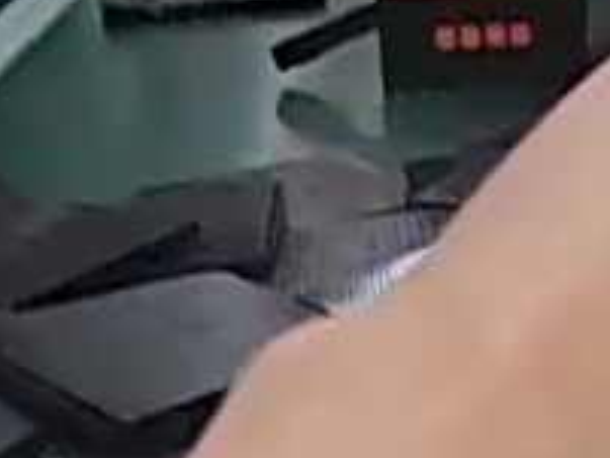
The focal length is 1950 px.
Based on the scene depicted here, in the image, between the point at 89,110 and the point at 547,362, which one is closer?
the point at 547,362

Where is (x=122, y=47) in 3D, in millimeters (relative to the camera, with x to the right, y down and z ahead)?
(-111, -112, 1239)

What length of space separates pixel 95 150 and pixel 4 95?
68 millimetres

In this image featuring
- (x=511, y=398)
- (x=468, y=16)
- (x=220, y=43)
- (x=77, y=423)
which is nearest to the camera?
(x=511, y=398)

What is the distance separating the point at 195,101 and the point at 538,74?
32.5 cm

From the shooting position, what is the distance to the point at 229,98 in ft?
4.135

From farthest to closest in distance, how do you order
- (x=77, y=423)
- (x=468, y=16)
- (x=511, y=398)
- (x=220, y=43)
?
(x=220, y=43) > (x=468, y=16) > (x=77, y=423) > (x=511, y=398)

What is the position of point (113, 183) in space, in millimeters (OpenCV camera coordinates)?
(-125, -30, 1320)

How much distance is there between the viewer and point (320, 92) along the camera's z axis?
105.1cm

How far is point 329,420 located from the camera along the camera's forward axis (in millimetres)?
179

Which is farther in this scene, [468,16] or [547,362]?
[468,16]

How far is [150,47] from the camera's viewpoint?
123.7 centimetres

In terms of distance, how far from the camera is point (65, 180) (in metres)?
1.316

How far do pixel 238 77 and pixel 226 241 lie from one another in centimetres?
50.6

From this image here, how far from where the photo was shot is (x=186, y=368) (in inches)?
25.42

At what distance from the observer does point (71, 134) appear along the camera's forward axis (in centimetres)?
129.3

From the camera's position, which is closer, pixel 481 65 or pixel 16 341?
pixel 16 341

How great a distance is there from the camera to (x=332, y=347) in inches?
7.65

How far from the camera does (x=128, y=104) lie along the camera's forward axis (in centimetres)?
127.3

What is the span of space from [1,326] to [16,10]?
62.1 cm

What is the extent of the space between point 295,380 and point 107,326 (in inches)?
18.34

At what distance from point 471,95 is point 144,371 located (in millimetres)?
413

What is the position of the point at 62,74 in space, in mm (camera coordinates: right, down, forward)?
(-150, -97, 1263)
